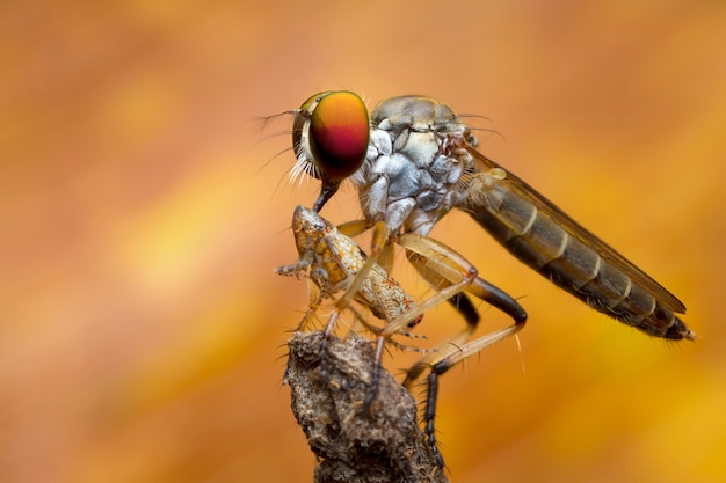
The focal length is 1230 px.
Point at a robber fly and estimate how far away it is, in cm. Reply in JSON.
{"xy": [463, 178], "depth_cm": 4.1}
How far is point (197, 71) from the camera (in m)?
0.053
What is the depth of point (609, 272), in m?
0.041
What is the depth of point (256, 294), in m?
0.047
